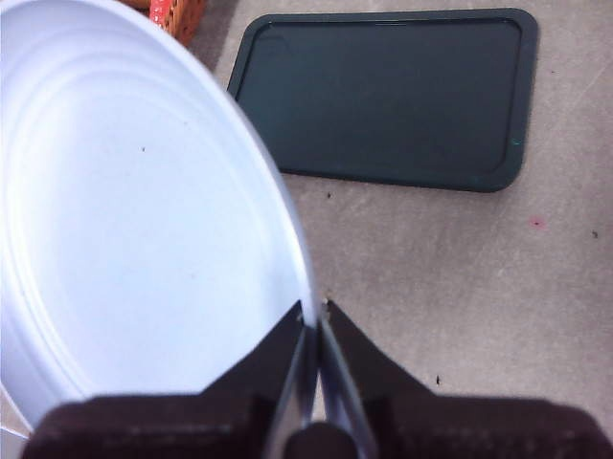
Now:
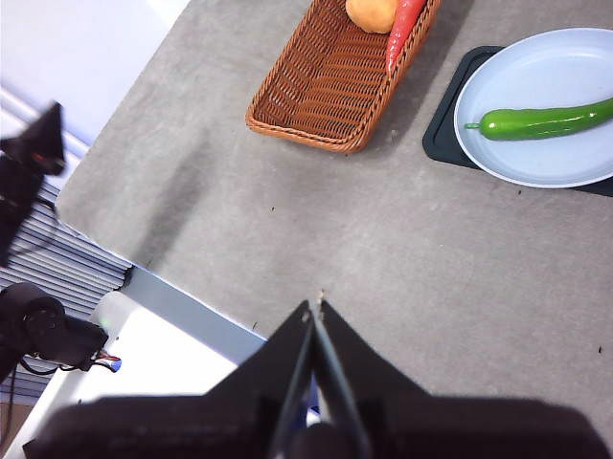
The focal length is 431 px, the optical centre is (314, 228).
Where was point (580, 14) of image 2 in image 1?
out of view
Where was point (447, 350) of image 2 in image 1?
hidden
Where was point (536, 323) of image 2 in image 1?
hidden
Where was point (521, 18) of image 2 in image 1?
out of view
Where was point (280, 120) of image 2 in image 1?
hidden
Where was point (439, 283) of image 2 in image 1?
hidden
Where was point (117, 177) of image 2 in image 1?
out of view
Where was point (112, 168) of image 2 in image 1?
out of view
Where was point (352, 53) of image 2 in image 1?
hidden
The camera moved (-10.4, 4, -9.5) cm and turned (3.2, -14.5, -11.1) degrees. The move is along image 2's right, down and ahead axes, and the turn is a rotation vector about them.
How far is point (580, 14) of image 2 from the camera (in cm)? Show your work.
Same point in image 1: out of view, so can't triangulate
Estimated depth: about 49.5 cm
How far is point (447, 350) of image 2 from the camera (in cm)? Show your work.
Same point in image 1: hidden, so can't triangulate
Estimated depth: about 41.0 cm
